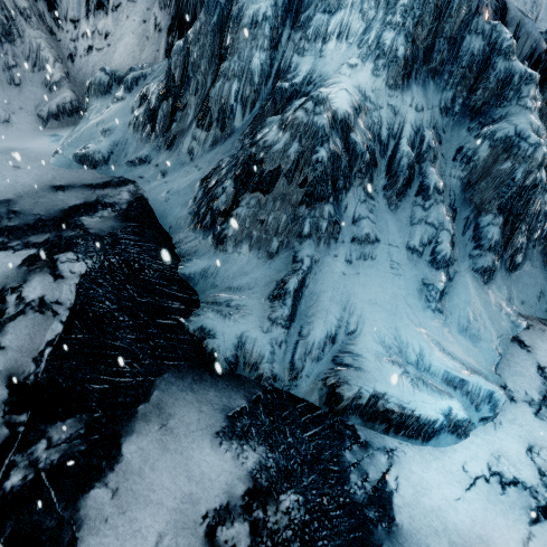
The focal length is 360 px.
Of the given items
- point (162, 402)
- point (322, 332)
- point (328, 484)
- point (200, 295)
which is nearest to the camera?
point (328, 484)

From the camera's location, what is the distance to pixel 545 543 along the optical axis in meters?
5.33

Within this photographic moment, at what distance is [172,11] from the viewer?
970 cm

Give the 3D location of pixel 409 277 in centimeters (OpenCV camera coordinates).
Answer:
(267, 13, 725)

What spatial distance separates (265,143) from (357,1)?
3650mm

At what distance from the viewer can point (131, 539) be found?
12.8ft

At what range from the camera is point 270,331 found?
20.1 feet

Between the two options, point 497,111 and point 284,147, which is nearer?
point 284,147

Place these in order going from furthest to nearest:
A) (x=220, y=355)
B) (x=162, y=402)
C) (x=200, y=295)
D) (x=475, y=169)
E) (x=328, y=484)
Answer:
(x=475, y=169), (x=200, y=295), (x=220, y=355), (x=162, y=402), (x=328, y=484)

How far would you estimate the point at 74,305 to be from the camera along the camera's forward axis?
5267 mm

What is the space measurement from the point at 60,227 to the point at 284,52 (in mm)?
5966

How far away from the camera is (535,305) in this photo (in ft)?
27.9

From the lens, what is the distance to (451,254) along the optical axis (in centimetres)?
744

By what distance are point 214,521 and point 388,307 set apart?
464 centimetres

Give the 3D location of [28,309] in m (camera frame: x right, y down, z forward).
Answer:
(-3.64, 0.54, 5.07)

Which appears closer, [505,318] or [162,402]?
[162,402]

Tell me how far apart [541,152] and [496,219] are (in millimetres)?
1387

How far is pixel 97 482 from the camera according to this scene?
13.6 ft

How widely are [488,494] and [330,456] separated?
8.86 feet

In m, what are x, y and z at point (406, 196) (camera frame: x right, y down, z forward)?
(2.69, -1.53, 7.64)

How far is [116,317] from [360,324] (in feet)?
13.7

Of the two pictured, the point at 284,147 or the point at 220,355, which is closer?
the point at 220,355

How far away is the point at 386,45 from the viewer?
7.48 metres
